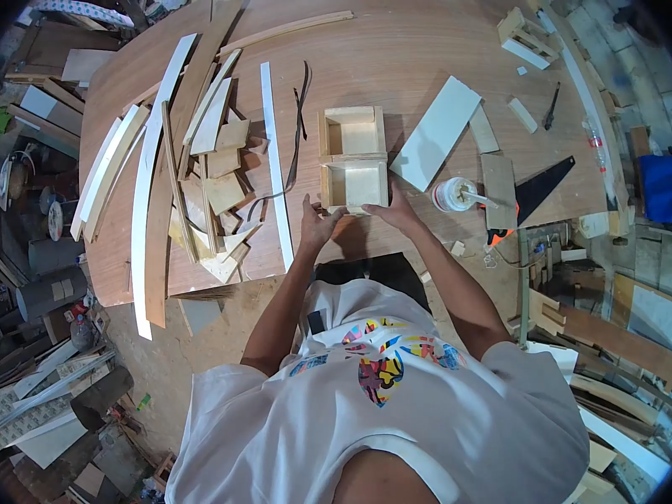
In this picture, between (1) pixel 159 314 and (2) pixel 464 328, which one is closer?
(2) pixel 464 328

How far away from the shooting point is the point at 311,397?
23.3 cm

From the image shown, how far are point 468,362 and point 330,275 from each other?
1.308 metres

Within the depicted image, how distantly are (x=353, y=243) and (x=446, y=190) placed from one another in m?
0.269

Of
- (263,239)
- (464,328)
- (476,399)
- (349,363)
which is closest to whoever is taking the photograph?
(476,399)

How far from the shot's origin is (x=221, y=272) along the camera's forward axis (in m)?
0.681

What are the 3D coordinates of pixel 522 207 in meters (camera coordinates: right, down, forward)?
(0.554, -0.136, 0.615)

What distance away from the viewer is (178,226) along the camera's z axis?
663 mm

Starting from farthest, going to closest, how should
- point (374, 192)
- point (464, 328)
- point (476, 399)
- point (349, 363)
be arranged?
point (374, 192) > point (464, 328) > point (349, 363) > point (476, 399)

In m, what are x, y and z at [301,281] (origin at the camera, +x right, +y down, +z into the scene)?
(-0.063, 0.055, 0.474)

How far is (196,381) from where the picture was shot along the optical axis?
0.293 m

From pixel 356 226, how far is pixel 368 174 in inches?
5.33

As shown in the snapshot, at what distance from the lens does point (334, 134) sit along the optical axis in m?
0.615

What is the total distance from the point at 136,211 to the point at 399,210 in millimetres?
816

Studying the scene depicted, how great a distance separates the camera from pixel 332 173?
62.1cm

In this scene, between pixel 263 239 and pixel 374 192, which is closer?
pixel 374 192

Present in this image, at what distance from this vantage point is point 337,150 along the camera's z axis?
61.9cm

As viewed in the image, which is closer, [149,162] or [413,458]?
[413,458]

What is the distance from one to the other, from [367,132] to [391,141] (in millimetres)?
69

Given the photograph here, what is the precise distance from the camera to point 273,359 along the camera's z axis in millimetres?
377

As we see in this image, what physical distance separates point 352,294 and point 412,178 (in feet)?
1.094

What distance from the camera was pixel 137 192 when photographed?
660 millimetres

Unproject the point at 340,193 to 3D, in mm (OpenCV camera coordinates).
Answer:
(12, -145, 627)
